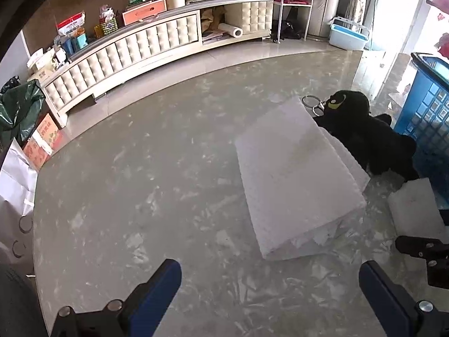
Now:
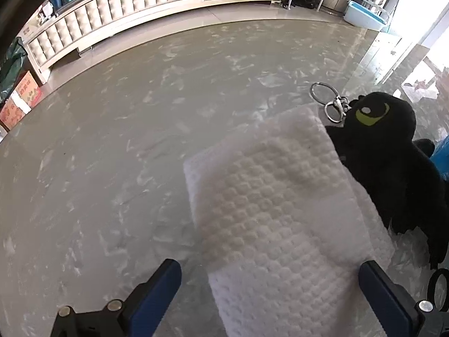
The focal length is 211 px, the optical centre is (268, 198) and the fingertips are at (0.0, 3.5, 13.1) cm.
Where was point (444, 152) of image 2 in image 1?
[399, 119]
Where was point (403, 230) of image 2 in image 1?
[380, 172]
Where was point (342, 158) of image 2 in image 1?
[321, 128]
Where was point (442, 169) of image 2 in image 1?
[401, 130]
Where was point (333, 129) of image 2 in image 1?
[317, 117]
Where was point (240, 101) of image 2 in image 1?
[249, 115]
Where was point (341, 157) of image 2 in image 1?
[320, 127]
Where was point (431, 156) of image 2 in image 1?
[391, 124]
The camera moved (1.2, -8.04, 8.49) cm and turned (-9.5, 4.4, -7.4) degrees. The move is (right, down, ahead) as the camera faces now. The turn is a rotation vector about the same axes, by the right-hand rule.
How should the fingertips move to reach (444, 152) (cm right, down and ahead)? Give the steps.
Match in image 1: (399, 119)
Lens distortion: too large to triangulate
Depth ≈ 14.0 cm
Right of the camera ≈ 16.3 cm
Down from the camera ≈ -4.2 cm
Offset = (right, down, depth) - fingertips = (16.3, -4.2, 14.0) - (0.0, 3.5, 13.1) = (16.3, -7.7, 0.9) cm
Between the fingers? no
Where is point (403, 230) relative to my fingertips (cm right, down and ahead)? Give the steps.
Match in image 1: (380, 172)
Lens distortion: too large to triangulate
Depth ≈ 14.1 cm
Right of the camera ≈ 10.8 cm
Down from the camera ≈ 2.5 cm
Offset = (right, down, depth) - fingertips = (10.8, 2.5, 14.1) - (0.0, 3.5, 13.1) = (10.8, -1.0, 1.0) cm
Between the fingers? no
